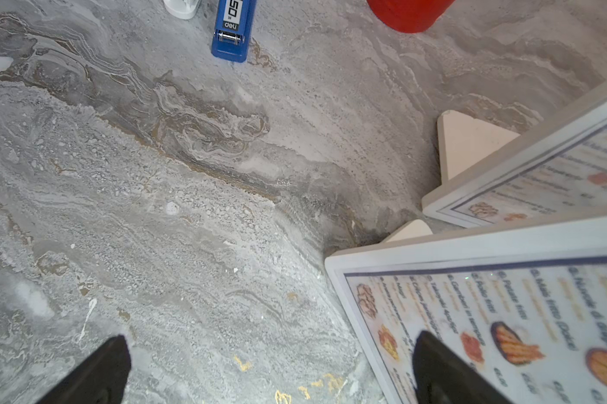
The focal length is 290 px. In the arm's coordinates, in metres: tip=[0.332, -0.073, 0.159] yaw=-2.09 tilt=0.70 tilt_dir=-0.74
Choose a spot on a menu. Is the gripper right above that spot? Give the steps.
Menu: pixel (572, 332)
Where the gripper would land: (236, 287)
Error right in the picture ≈ 0.103 m
Error up in the picture ≈ 0.003 m
Picture right, in the arm's axes = (cos(yaw), sin(yaw)) = (cos(-2.09), sin(-2.09)) = (-0.496, -0.868)
Picture up, in the arm's axes = (-sin(yaw), cos(yaw)) = (0.868, -0.496)
Move = error right * picture right + error up * picture up = 0.103 * (-0.496, -0.868) + 0.003 * (0.868, -0.496) = (-0.048, -0.091) m
New position = tip + move = (0.332, -0.073) + (-0.048, -0.091) = (0.284, -0.164) m
Length of the move = sqrt((-0.048)^2 + (-0.091)^2) = 0.103 m
Lined up (within 0.02 m)? 0.103 >= 0.02, so no
